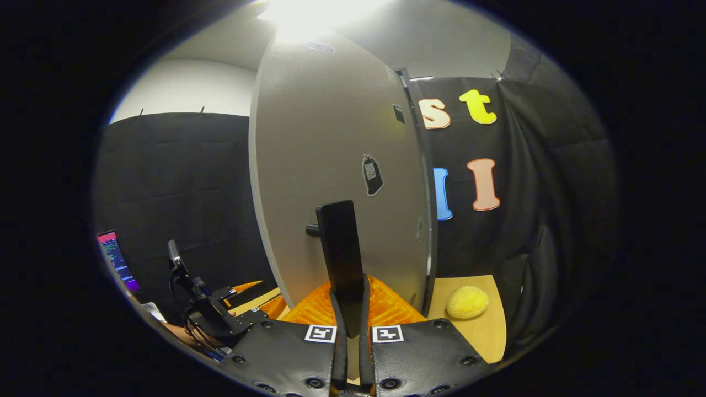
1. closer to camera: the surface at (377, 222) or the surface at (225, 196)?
the surface at (377, 222)
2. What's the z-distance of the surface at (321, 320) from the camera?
0.080 meters
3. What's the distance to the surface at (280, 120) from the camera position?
0.114 meters
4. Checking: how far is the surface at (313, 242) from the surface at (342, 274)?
0.039 meters
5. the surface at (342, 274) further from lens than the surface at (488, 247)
no
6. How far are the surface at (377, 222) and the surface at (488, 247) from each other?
0.968 meters
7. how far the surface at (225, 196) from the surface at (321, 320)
1.313 meters
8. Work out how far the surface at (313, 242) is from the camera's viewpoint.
0.139 meters
